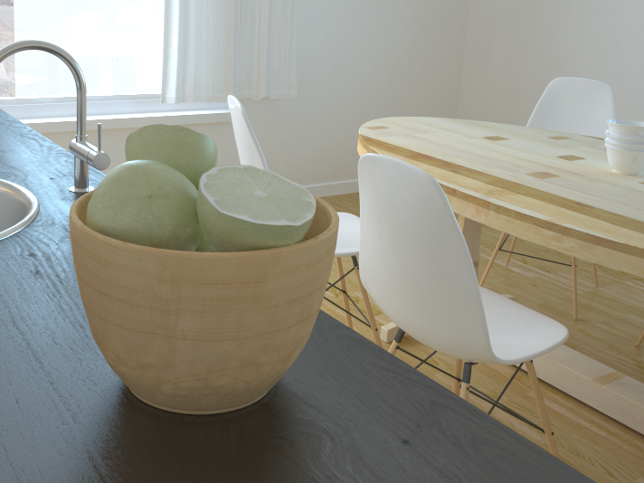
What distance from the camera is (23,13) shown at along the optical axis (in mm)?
3484

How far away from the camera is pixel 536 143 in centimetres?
291

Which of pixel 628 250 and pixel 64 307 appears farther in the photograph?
pixel 628 250

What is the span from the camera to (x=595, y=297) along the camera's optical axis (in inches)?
139

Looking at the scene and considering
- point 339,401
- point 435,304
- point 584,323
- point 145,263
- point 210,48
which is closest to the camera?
point 145,263

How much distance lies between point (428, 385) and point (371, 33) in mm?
4132

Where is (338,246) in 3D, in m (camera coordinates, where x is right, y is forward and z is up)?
(0.05, 2.51, -0.01)

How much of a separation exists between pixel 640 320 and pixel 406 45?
7.27 feet

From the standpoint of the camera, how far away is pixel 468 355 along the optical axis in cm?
180

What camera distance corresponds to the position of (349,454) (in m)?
0.57

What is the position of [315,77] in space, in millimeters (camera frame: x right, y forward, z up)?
(-37, 4440, 922)

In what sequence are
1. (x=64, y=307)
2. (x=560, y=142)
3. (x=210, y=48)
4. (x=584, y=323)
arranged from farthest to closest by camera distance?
(x=210, y=48) > (x=584, y=323) > (x=560, y=142) > (x=64, y=307)

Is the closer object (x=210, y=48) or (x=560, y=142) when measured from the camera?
(x=560, y=142)

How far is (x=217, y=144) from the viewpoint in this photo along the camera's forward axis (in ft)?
13.8

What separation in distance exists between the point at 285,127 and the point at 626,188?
2.39m

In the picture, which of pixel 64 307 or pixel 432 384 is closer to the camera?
pixel 432 384

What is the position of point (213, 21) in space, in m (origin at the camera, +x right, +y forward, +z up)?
(-0.53, 3.83, 1.08)

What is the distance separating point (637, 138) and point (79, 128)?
186 cm

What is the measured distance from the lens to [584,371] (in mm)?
2643

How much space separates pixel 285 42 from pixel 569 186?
2.24 meters

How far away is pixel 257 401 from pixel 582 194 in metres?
1.79

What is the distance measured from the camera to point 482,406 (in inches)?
101

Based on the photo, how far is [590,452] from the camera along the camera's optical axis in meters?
2.38
